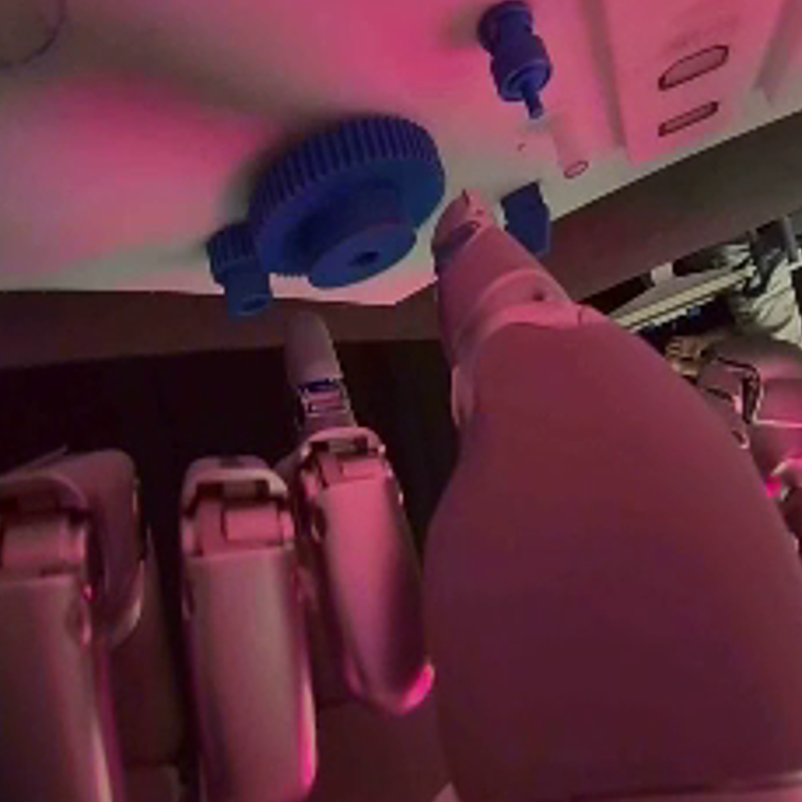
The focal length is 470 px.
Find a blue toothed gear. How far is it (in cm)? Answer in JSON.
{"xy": [348, 201], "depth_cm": 12.4}
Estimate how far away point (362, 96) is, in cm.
10.7
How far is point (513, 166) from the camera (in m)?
0.173
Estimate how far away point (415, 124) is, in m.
0.124
